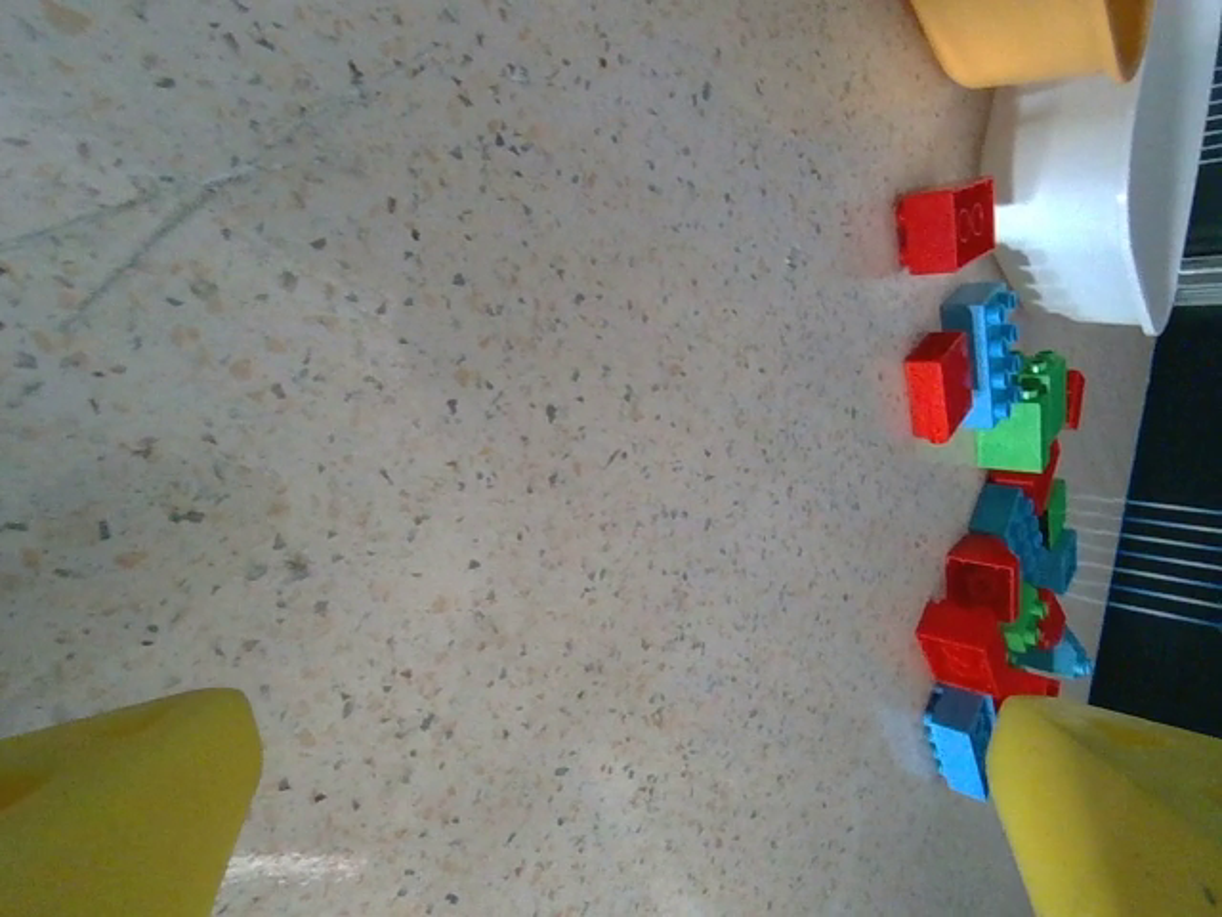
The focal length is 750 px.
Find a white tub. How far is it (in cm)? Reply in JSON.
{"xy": [1093, 157], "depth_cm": 31.1}
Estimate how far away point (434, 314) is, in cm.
15.2
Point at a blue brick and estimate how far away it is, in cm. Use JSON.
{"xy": [978, 310], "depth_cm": 33.1}
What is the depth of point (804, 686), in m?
0.283
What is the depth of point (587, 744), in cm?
19.8
